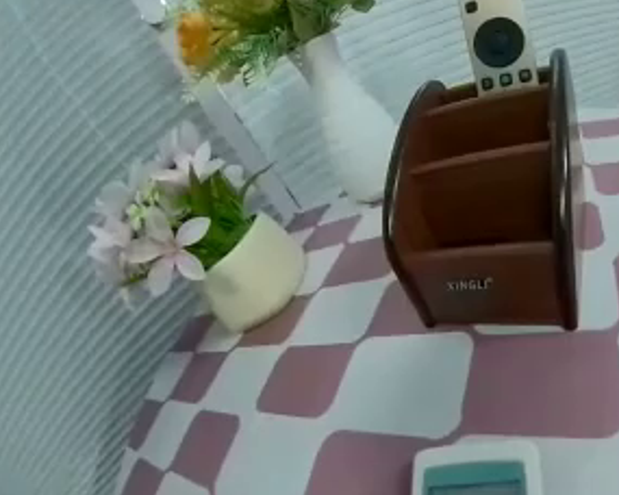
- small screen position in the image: (472,483)
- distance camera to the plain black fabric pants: can't see any plain black fabric pants
